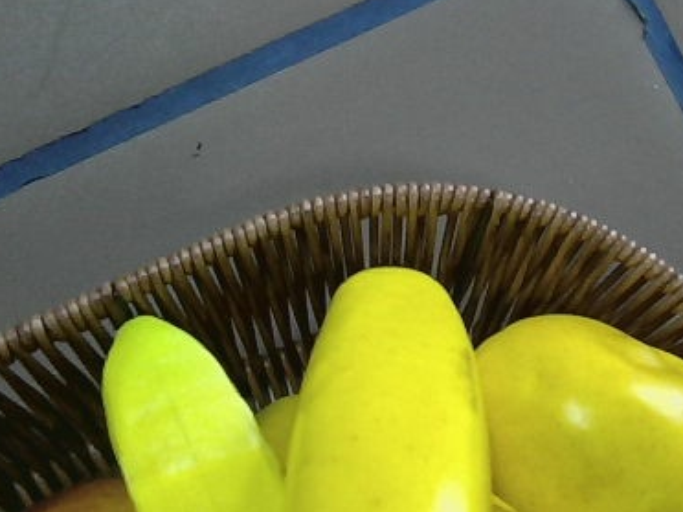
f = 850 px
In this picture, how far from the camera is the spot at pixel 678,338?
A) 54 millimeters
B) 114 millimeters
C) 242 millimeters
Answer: C
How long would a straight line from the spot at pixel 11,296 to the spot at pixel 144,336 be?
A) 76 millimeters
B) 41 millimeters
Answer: A
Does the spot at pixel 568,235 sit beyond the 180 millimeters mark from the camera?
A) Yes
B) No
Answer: A
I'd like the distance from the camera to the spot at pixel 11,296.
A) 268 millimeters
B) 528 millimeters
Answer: A
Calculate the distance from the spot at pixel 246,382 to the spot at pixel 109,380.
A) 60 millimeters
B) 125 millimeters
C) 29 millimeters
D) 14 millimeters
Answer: A
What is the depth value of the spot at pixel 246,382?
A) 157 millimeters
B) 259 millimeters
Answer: B
